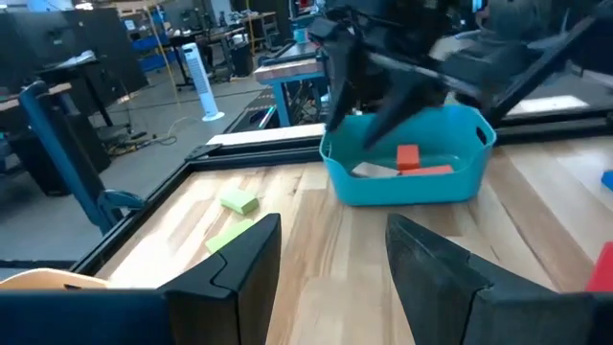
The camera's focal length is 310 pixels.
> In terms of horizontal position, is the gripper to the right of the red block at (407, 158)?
no
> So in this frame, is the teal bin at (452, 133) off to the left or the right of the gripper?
right
